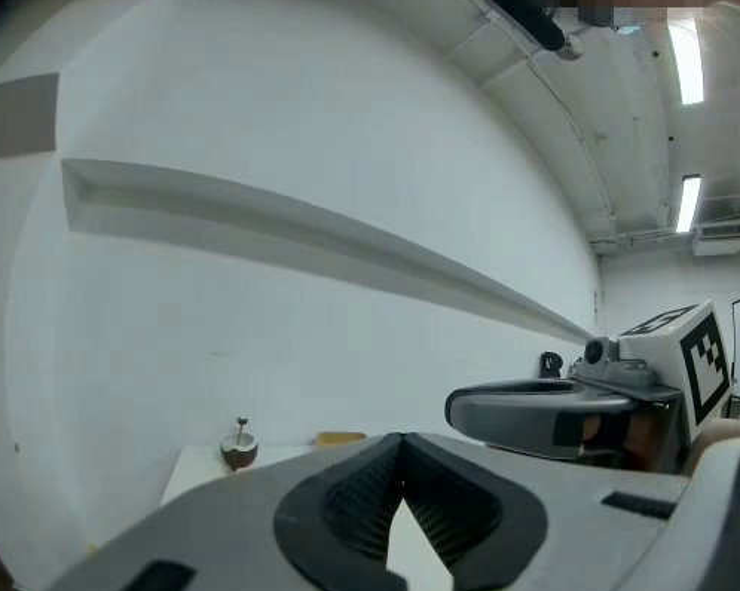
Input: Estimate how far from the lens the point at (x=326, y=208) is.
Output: 66.9 cm
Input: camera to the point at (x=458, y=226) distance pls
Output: 96.0 cm
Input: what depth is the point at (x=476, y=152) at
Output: 115.8 cm
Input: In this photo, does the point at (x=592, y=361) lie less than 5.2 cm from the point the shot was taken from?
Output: No
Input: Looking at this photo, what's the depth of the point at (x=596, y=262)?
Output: 302.4 cm
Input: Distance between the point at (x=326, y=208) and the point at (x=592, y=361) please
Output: 70.1 cm
